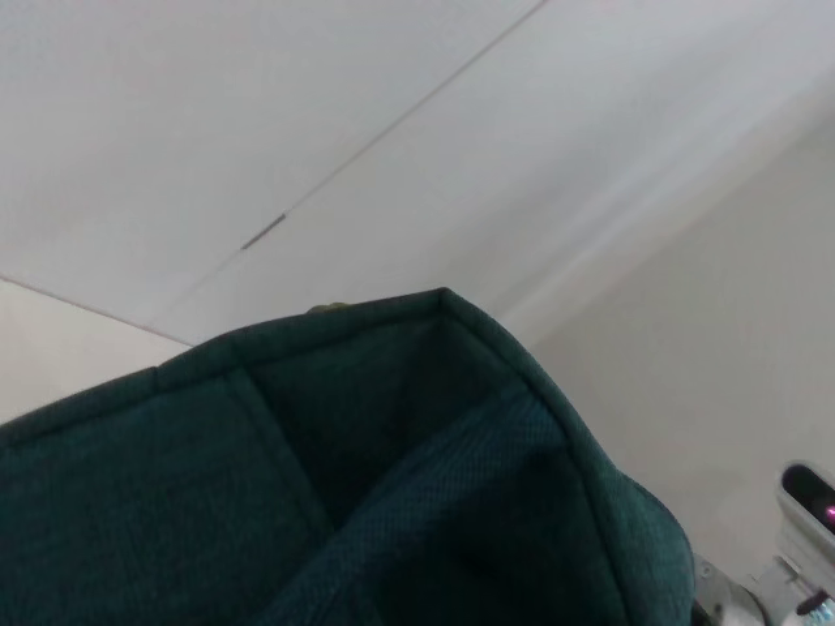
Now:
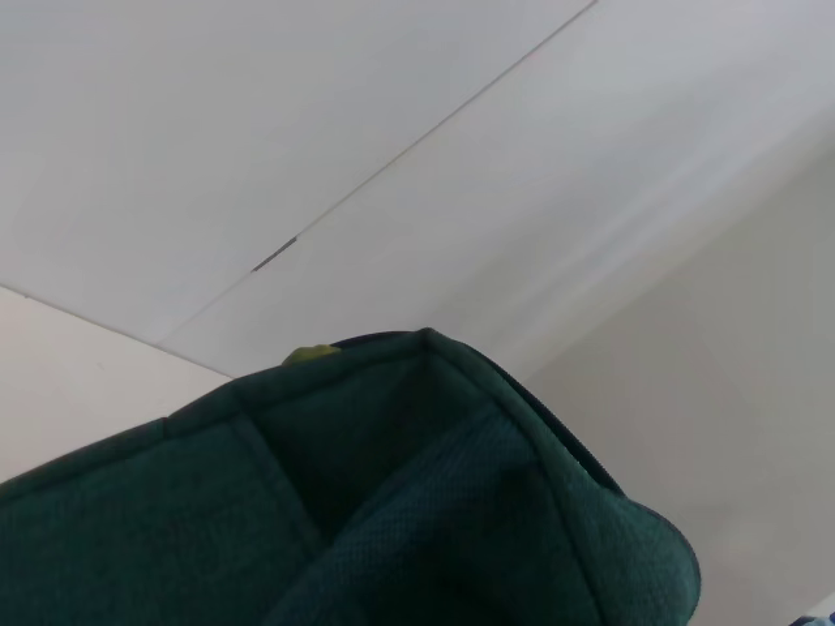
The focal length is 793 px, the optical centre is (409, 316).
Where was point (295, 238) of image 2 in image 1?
[284, 214]
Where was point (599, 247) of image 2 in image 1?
[596, 218]
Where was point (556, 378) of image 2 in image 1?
[553, 351]
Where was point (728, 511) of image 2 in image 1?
[726, 481]
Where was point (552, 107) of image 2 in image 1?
[548, 75]
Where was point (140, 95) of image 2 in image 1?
[116, 68]
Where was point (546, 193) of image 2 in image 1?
[542, 164]
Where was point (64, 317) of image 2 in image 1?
[47, 300]
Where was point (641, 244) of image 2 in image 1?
[638, 214]
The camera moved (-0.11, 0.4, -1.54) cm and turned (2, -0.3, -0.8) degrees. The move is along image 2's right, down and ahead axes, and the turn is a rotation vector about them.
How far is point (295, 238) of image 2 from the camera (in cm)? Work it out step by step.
Match in image 1: (284, 214)
Lens distortion: small
Corrected for the turn = (284, 214) rotated by (-2, 0.3, 0.8) degrees = (290, 240)
Shift in x = 290 - 295 = -5 px, too small to triangulate
Depth ≈ 61.7 cm
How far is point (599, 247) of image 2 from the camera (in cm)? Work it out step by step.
Match in image 1: (596, 218)
Lens distortion: small
Corrected for the turn = (596, 218) rotated by (-2, 0.3, 0.8) degrees = (601, 249)
Shift in x = 601 - 599 = 2 px, too small to triangulate
Depth ≈ 114.2 cm
